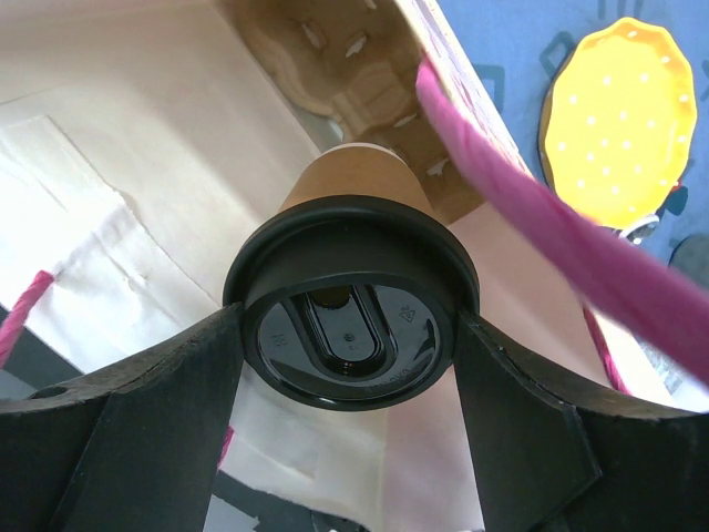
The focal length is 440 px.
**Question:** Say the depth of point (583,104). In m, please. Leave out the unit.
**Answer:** 0.414

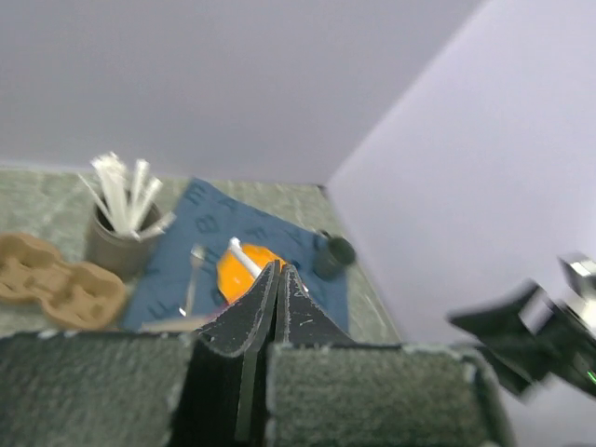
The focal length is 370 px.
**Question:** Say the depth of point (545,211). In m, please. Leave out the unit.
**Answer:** 0.744

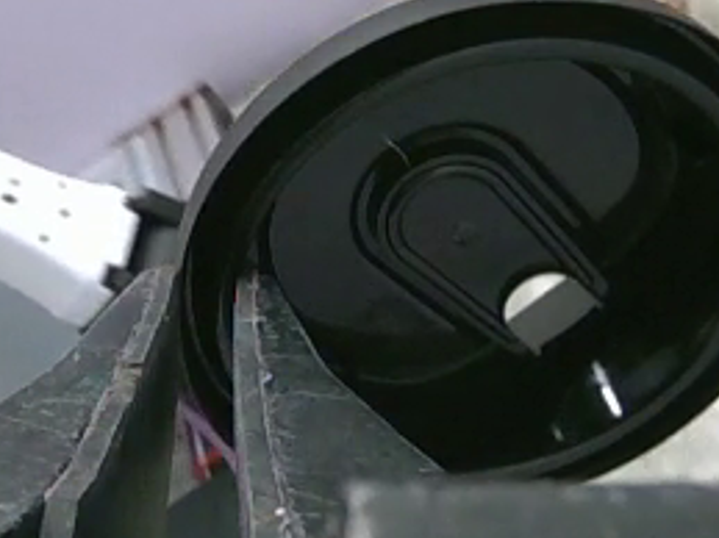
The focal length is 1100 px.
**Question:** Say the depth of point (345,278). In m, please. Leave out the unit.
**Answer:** 0.167

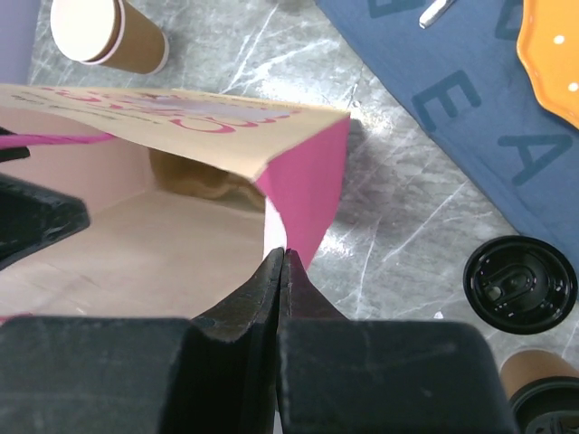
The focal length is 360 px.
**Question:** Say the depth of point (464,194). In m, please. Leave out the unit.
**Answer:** 0.361

